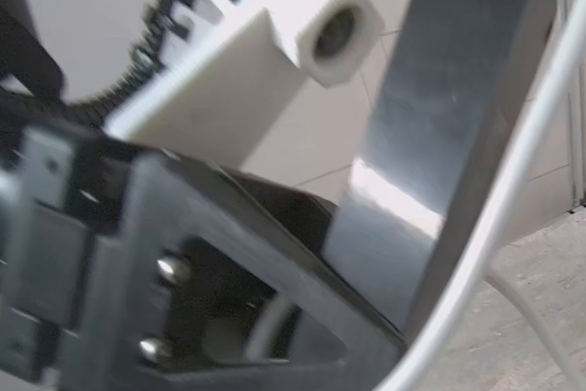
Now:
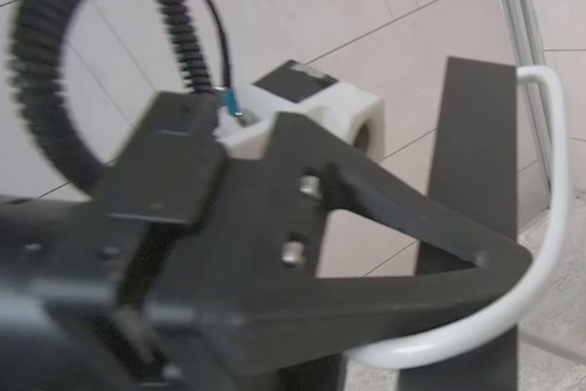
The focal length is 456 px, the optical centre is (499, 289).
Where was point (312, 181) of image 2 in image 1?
moved
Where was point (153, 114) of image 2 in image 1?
moved
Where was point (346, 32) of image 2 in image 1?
hidden
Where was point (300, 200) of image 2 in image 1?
moved
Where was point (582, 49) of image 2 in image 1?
out of view
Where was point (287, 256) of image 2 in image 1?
moved
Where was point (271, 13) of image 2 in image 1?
out of view
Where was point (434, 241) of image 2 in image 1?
moved
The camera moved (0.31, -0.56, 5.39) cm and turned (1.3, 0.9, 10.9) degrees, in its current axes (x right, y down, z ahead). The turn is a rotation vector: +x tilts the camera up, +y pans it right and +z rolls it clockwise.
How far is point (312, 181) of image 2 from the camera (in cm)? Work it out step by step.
In image 1: it moved, so can't triangulate
Depth ≈ 12.0 cm
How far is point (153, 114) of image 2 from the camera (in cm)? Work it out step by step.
In image 1: it moved, so can't triangulate
Depth ≈ 11.8 cm
